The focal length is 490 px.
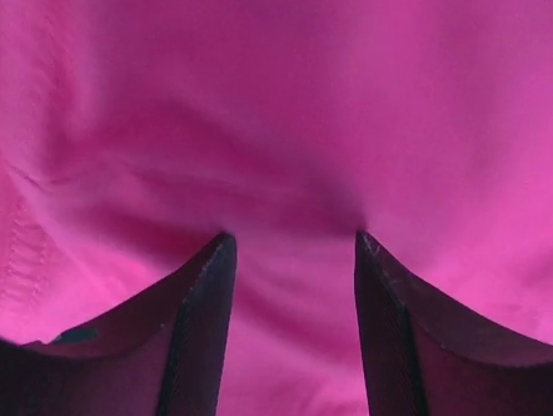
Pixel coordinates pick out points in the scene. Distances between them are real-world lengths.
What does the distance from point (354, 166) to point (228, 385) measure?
110mm

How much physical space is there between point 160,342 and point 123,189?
0.234ft

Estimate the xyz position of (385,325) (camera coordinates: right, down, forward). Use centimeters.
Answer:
(2.1, 2.3, 9.5)

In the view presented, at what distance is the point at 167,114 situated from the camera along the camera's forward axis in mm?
123

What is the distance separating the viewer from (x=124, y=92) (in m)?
0.118

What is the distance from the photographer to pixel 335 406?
21.4 centimetres

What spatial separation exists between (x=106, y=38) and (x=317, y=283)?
10.2 cm

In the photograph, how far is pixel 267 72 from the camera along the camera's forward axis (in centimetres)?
11.8

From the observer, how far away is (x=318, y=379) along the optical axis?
0.201 meters

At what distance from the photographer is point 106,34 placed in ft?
0.357

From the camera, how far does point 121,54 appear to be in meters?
0.112

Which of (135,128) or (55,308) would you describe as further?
(55,308)

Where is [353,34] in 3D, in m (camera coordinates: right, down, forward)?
(0.019, -0.042, 0.115)

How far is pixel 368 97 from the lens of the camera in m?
0.126

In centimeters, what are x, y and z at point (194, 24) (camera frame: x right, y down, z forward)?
(-1.9, -4.2, 11.0)

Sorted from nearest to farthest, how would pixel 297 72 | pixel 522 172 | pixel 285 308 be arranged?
pixel 297 72, pixel 522 172, pixel 285 308

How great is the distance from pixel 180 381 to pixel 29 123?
0.250 feet

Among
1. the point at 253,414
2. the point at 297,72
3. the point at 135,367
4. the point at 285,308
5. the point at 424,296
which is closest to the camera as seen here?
the point at 135,367

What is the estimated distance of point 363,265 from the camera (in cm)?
12.8

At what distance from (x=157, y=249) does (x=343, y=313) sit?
0.072 meters

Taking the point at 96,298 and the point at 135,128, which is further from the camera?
the point at 96,298

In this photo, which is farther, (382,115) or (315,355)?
(315,355)

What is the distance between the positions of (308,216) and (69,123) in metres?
0.071
